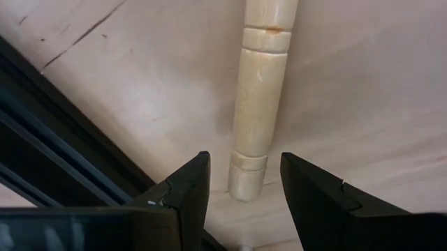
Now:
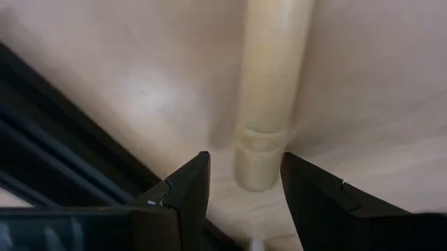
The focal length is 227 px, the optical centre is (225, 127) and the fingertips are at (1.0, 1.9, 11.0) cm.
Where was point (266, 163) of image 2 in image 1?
[254, 179]
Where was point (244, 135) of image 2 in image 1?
[238, 156]
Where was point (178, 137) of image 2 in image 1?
[179, 154]
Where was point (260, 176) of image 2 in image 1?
[249, 189]
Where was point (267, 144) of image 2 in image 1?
[256, 163]
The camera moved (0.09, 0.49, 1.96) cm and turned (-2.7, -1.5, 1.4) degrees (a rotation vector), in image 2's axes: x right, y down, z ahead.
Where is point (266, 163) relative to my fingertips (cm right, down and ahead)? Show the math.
Match in image 1: (254, 179)
Lens distortion: small
With the camera's turn undone = (254, 179) rotated by (2.7, 1.5, -1.4) degrees = (261, 167)
Disparity in x = 261 − 266 = -5 px, too small to triangulate
Depth by eye ≈ 10.9 cm
Right of the camera = (x − centre x) × depth / focal length = (266 − 225) × 10.9 / 227 = 2.0 cm
Down from the camera = (y − centre y) × depth / focal length = (163 − 127) × 10.9 / 227 = 1.7 cm
From the fingertips = (right, down, depth) − fingertips = (2.0, 1.7, 10.9) − (1.0, 1.9, 11.0) = (1.0, -0.2, -0.1) cm
Between the fingers? yes
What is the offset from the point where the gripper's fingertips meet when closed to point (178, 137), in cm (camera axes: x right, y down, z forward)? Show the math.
Match in image 1: (179, 154)
Lens distortion: small
With the camera's turn undone = (179, 154) rotated by (2.7, 1.5, -1.4) degrees = (186, 144)
Disparity in x = 186 − 178 = 8 px, too small to triangulate
Depth by eye ≈ 12.0 cm
Right of the camera = (x − centre x) × depth / focal length = (178 − 225) × 12.0 / 227 = -2.5 cm
Down from the camera = (y − centre y) × depth / focal length = (137 − 127) × 12.0 / 227 = 0.5 cm
From the fingertips = (right, down, depth) − fingertips = (-2.5, 0.5, 12.0) − (1.0, 1.9, 11.0) = (-3.5, -1.4, 1.0) cm
Between the fingers? maybe
